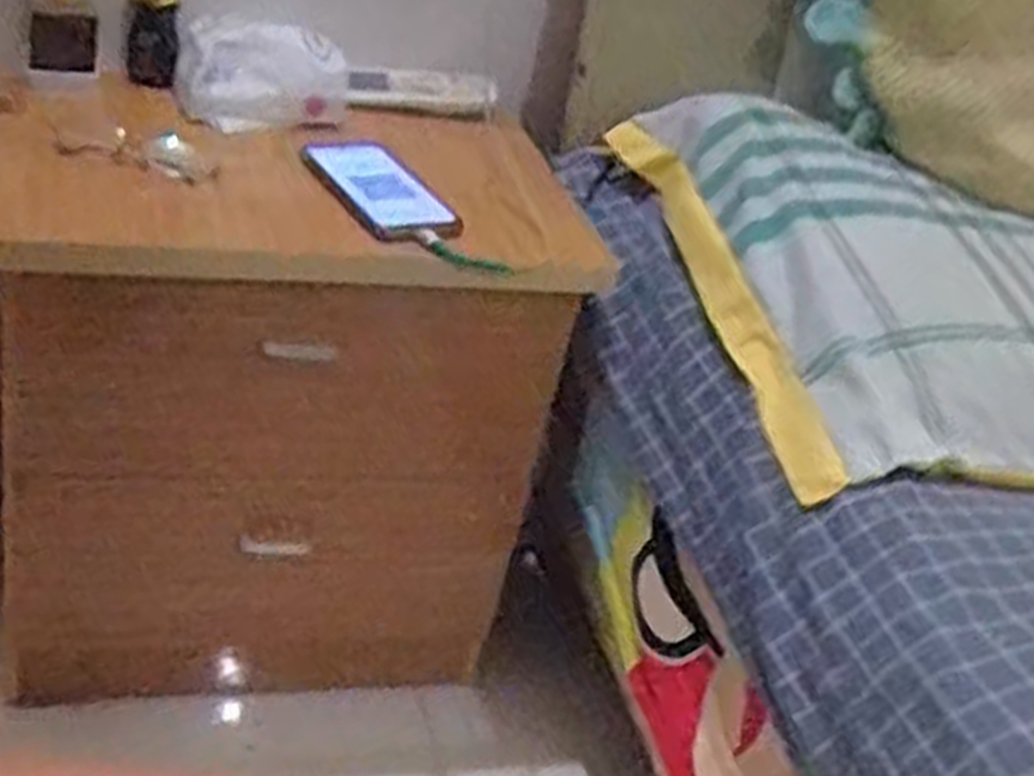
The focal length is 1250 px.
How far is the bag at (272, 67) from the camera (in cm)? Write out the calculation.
Edges: (175, 74), (349, 74)
Physical size ~ 13.9 cm
Size in pixels = 349 - 175 = 174 px
Depth = focal length * physical size / size in pixels = 1250 * 13.9 / 174 = 99.9 cm
